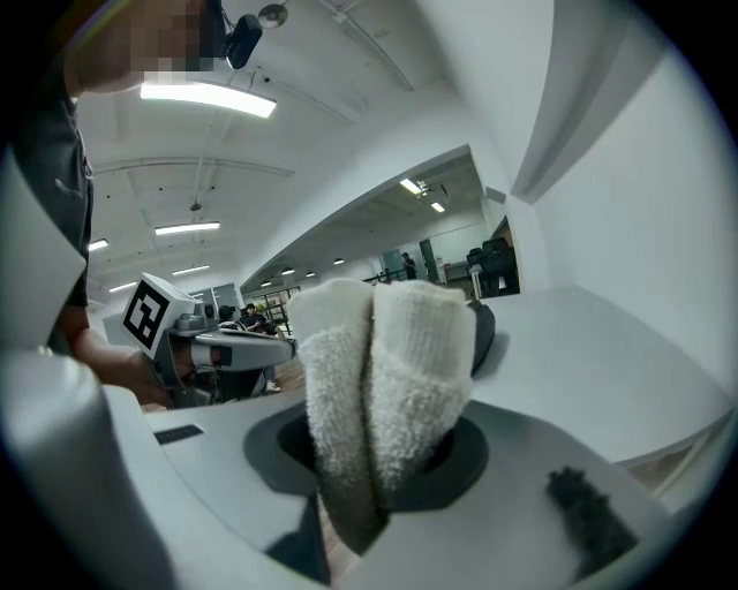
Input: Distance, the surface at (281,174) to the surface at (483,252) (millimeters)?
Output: 3659 mm
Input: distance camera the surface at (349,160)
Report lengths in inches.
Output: 81.5 in
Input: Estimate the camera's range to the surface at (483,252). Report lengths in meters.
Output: 2.031 m
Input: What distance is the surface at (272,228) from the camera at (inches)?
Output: 140.6 in
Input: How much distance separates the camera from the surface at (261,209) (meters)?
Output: 3.684 m
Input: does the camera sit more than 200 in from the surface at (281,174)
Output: No
